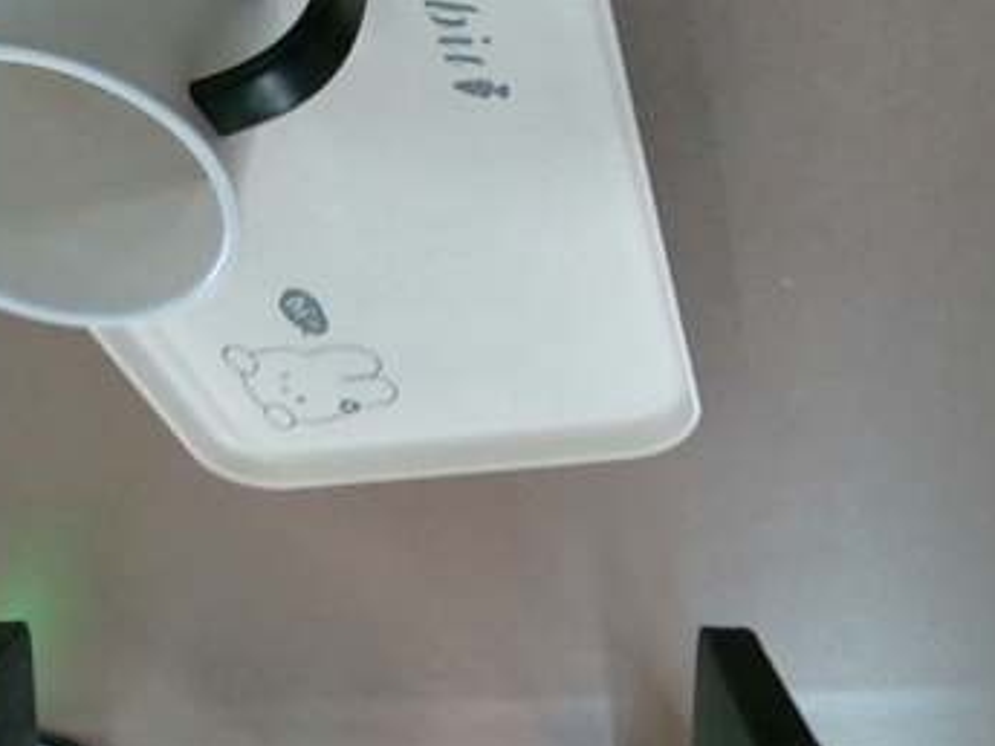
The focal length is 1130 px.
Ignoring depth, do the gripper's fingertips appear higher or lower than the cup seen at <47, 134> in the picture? lower
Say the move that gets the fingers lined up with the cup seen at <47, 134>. 0.102 m to the left; 0.085 m up
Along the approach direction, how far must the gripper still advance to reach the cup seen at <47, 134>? 0.169 m
